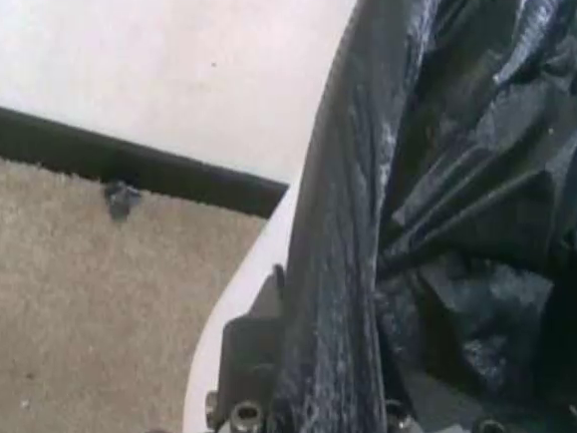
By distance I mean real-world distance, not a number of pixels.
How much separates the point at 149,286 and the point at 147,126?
0.471 feet

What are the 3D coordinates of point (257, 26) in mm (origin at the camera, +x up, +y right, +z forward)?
(146, -33, 513)

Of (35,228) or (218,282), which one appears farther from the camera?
(218,282)

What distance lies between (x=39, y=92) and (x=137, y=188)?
0.485 ft

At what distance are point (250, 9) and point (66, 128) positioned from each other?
0.778 ft

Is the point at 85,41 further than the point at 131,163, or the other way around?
the point at 131,163

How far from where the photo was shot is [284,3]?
50.1 cm

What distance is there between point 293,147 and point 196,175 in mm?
129

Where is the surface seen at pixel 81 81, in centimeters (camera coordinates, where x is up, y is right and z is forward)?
(10.9, -22.4, 51.8)

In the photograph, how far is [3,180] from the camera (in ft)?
1.766

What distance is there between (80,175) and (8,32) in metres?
0.157

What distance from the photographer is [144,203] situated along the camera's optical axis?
619 mm

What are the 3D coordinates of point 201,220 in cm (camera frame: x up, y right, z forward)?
(-0.5, -11.8, 65.3)

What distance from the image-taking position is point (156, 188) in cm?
63.0

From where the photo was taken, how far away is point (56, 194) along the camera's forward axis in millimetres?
564

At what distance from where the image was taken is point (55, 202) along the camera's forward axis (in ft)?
1.837

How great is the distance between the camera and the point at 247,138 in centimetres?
61.9

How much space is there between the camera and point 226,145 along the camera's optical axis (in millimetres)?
620

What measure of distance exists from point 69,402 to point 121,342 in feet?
0.247

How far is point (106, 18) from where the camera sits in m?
0.475
